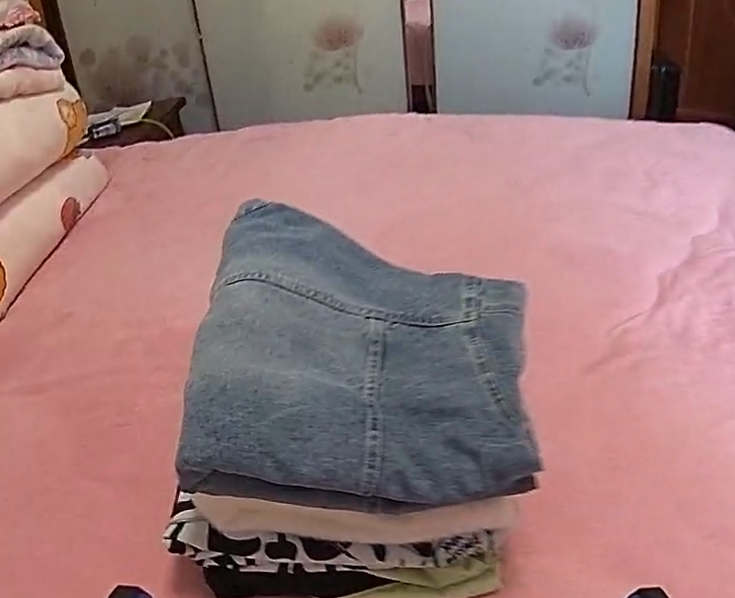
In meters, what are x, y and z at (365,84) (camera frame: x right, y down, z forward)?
(-0.009, -0.753, 2.085)

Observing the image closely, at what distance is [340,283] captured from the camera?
576 mm

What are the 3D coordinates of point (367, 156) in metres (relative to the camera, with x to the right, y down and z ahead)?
(-0.001, -0.301, 1.285)

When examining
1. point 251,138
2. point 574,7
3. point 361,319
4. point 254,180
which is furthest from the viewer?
point 574,7

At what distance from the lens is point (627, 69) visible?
1926 mm

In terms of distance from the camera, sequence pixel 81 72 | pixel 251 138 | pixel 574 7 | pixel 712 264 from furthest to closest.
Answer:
pixel 81 72, pixel 574 7, pixel 251 138, pixel 712 264

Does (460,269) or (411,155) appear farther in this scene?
(411,155)

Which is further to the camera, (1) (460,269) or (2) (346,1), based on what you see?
(2) (346,1)

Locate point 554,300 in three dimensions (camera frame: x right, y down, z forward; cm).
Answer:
(25.4, -0.4, 82.4)

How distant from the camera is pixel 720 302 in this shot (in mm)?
797

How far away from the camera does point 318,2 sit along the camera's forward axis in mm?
1925

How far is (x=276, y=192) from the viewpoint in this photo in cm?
118.4

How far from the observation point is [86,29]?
2.027 metres

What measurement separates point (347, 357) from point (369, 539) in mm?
153

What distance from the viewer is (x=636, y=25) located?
1831 millimetres

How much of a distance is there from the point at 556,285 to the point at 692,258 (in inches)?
10.09

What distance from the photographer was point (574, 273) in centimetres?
87.3

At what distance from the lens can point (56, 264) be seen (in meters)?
1.091

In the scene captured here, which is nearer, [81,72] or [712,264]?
[712,264]

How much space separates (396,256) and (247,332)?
0.486 meters

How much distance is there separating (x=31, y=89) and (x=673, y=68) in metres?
2.113

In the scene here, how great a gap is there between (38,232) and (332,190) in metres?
0.572

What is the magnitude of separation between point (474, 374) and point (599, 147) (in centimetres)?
96.2
